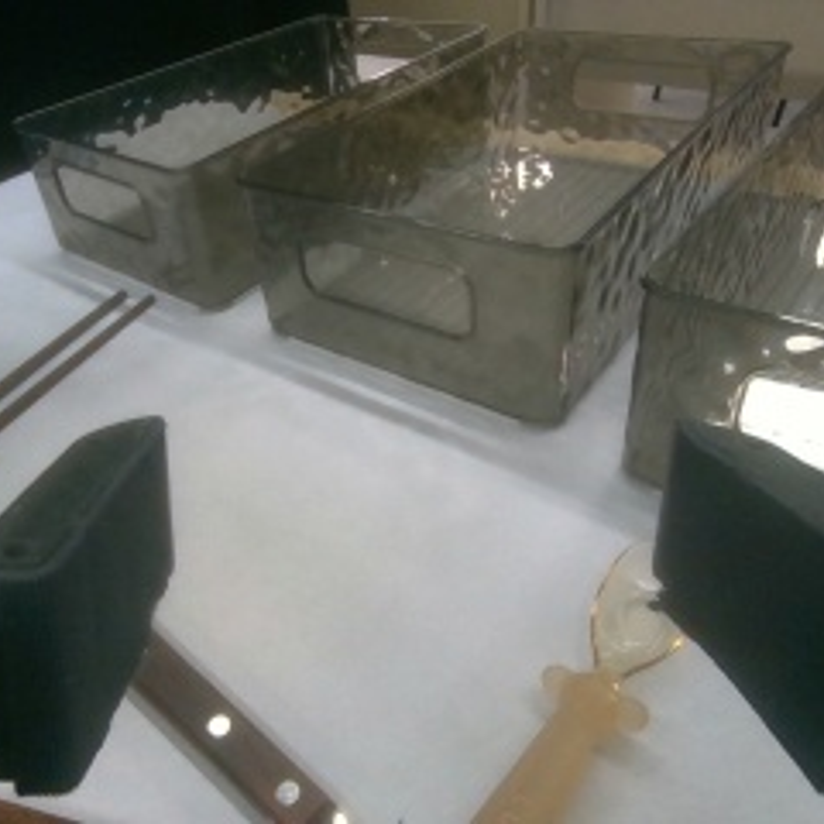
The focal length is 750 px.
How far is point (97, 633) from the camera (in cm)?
7.1
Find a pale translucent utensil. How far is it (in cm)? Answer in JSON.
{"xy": [636, 636], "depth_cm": 21.6}
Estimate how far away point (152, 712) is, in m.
0.21
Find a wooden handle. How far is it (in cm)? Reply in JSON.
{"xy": [595, 712], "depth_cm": 18.8}
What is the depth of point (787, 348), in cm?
19.6
